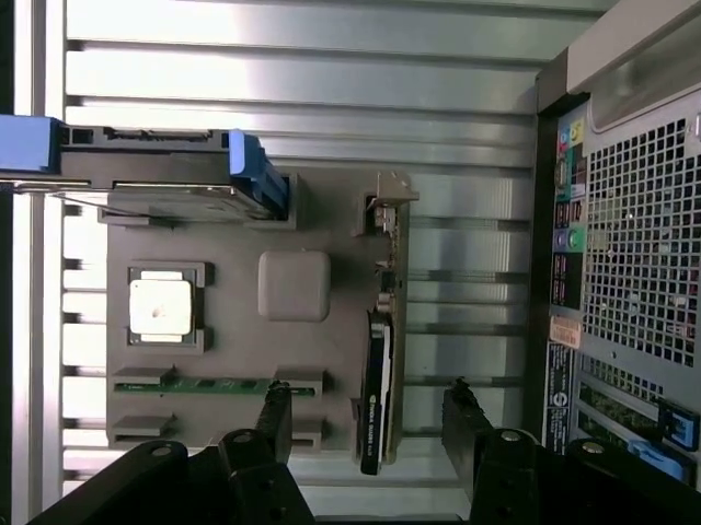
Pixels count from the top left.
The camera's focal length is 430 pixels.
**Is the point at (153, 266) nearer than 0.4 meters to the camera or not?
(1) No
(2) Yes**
2

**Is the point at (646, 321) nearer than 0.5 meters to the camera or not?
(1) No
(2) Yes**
2

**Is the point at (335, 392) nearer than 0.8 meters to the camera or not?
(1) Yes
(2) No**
1

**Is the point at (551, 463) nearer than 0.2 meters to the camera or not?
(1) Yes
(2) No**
1

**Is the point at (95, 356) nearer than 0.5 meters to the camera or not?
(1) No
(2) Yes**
2

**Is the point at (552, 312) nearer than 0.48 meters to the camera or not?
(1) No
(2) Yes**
2

